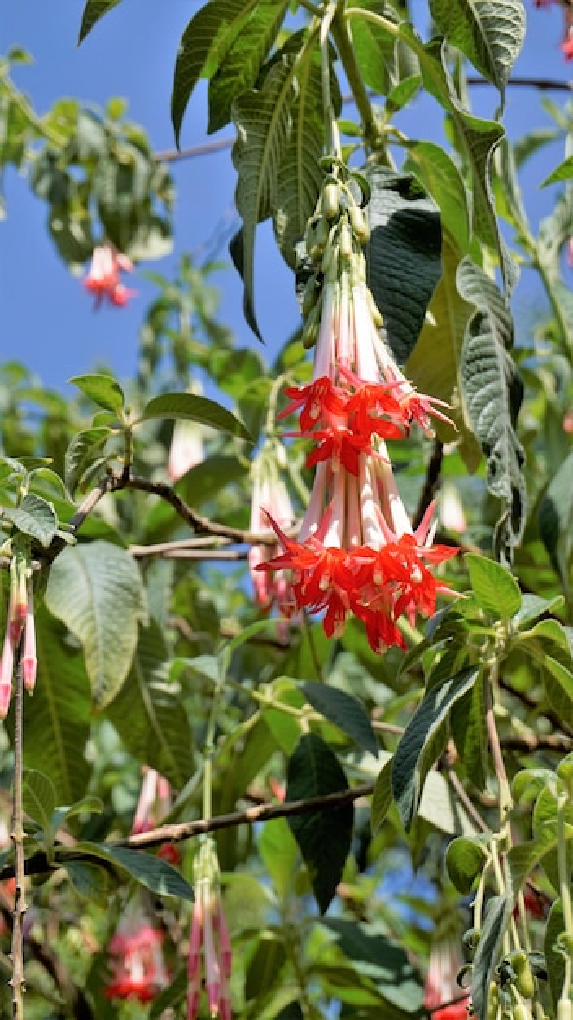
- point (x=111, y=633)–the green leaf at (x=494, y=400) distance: 0.160 metres
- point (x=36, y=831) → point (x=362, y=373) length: 0.192 metres
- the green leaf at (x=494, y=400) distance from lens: 0.622 metres
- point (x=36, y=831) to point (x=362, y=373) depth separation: 0.091 metres
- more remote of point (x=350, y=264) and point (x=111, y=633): point (x=111, y=633)
